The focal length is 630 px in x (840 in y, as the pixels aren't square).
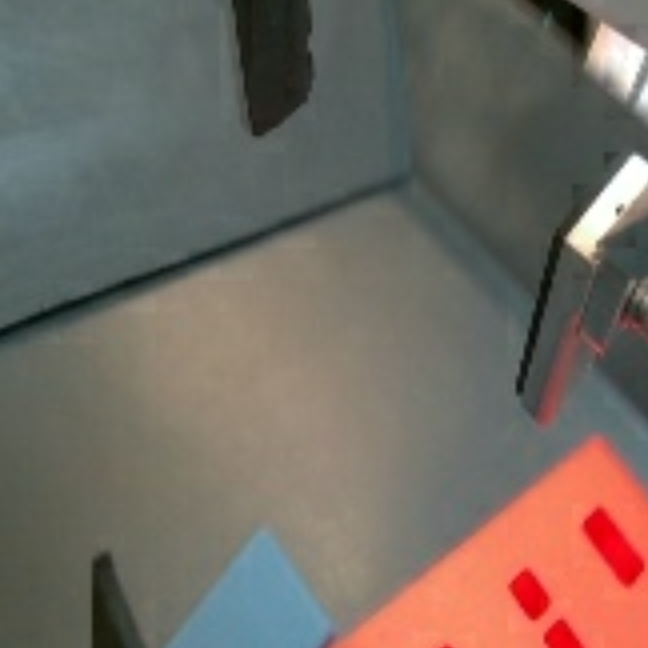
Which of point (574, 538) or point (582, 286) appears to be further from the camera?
point (574, 538)

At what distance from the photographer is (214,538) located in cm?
34.3

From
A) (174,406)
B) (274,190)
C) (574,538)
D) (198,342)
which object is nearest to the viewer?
(574,538)

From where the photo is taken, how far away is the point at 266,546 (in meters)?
0.23

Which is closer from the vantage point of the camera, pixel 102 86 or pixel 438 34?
pixel 102 86

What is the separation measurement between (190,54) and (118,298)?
147 mm

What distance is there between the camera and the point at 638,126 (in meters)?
0.48

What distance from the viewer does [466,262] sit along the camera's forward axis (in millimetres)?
561

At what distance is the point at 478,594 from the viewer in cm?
30.5

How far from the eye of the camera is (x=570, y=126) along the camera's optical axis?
0.52 m

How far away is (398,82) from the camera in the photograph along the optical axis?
0.61 meters

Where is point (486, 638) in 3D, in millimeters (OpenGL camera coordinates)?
(78, -114, -293)

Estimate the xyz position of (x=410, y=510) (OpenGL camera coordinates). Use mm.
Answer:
(54, -88, -388)

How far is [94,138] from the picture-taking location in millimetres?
418

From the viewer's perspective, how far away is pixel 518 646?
29.5cm

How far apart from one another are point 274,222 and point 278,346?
99mm

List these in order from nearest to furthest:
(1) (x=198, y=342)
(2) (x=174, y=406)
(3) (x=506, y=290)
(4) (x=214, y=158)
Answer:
(2) (x=174, y=406) < (1) (x=198, y=342) < (4) (x=214, y=158) < (3) (x=506, y=290)

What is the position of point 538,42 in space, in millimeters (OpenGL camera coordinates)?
(184, 182, -527)

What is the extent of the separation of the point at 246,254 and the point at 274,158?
0.07 metres

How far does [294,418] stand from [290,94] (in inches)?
10.03

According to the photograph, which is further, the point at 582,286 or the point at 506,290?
the point at 506,290

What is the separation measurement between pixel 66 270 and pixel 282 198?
0.18 m

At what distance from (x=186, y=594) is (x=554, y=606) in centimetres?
19.0
